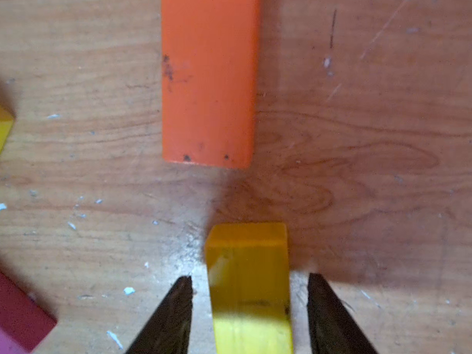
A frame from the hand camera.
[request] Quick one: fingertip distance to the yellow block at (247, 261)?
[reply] 0.7in
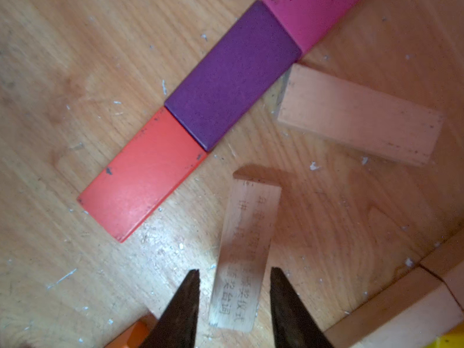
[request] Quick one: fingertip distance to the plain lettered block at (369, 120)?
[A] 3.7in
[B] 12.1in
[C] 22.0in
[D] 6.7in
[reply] [A]
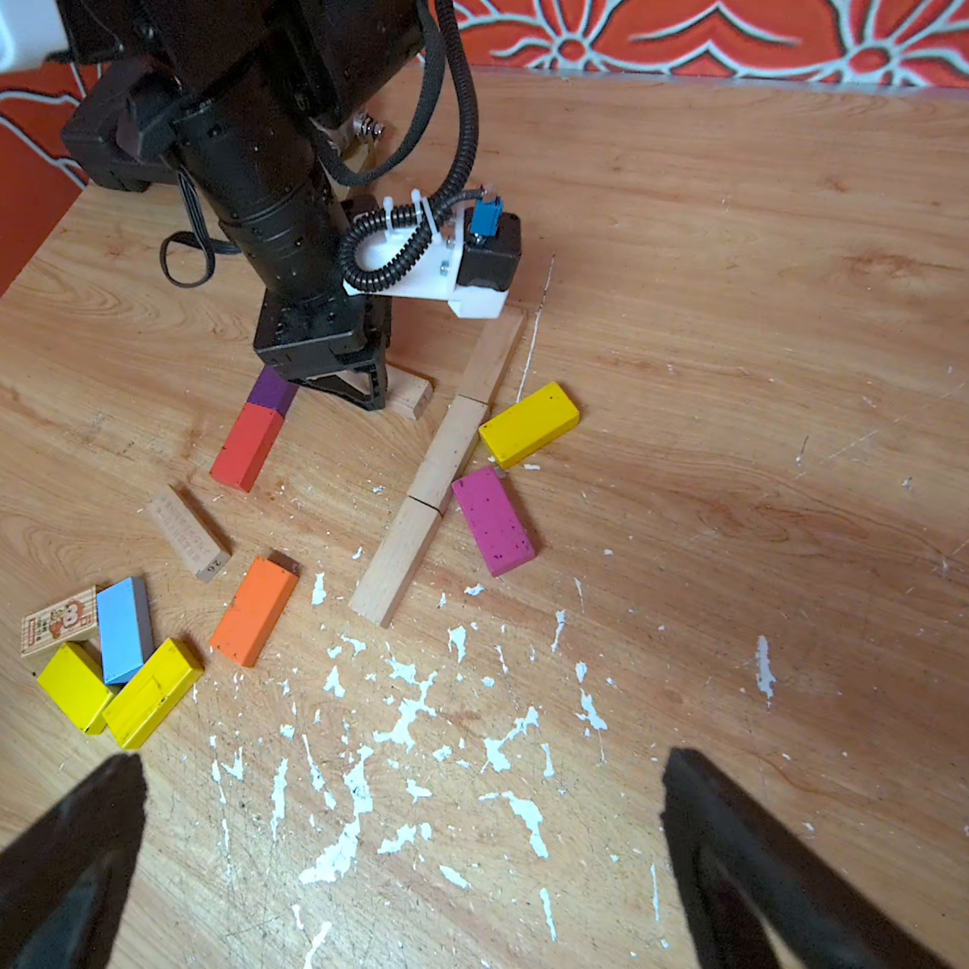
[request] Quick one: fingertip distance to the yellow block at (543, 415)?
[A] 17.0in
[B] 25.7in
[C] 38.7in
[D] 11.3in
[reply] [D]
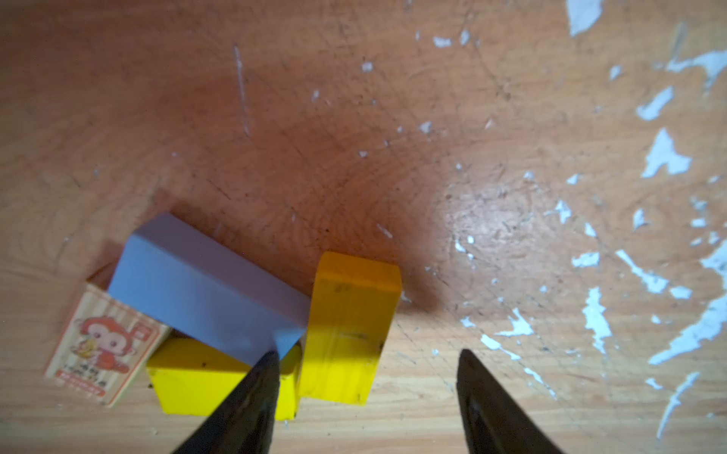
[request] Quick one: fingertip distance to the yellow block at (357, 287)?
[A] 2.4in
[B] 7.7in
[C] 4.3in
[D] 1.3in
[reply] [D]
